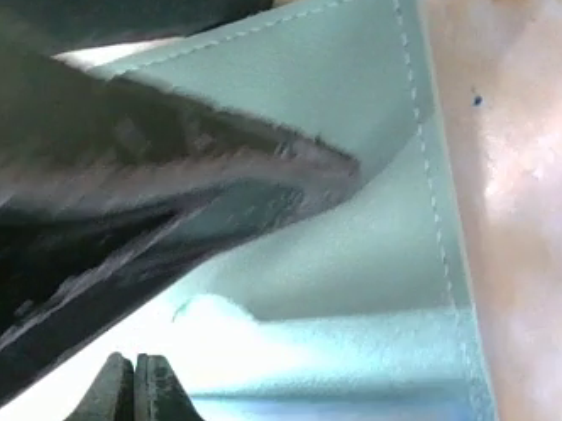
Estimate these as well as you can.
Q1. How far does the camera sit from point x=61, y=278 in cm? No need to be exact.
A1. Roughly 9 centimeters

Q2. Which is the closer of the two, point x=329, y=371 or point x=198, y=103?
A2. Point x=198, y=103

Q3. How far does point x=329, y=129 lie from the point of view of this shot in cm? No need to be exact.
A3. Roughly 15 centimeters

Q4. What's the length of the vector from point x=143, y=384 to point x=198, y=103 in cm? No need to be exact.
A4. Roughly 5 centimeters

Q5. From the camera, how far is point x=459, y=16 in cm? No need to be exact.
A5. Roughly 13 centimeters

